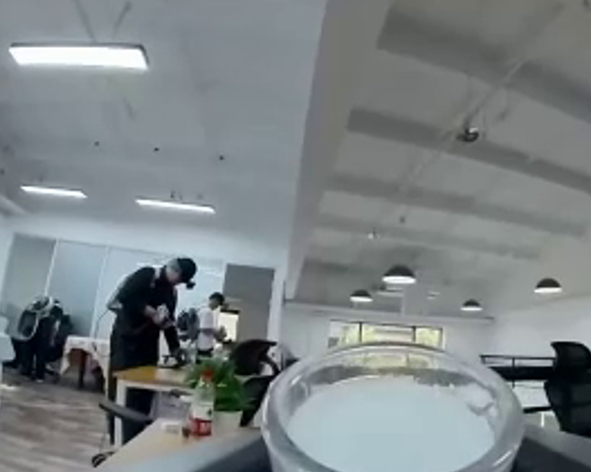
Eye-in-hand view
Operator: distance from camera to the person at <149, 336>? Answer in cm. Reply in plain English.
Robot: The person at <149, 336> sits 288.3 centimeters from the camera.
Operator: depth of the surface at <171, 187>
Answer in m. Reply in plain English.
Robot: Along the camera's viewing axis, the surface at <171, 187> is 6.562 meters out.
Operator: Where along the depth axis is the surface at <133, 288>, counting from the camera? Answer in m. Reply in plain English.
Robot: From the viewpoint of this photo, the surface at <133, 288> is 2.819 meters away.
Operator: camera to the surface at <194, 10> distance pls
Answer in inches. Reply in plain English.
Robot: The surface at <194, 10> has a depth from the camera of 112.4 inches.
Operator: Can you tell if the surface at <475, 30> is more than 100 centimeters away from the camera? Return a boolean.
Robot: True
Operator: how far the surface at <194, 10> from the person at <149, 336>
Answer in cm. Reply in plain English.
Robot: The surface at <194, 10> and the person at <149, 336> sit about 286.2 centimeters from each other.
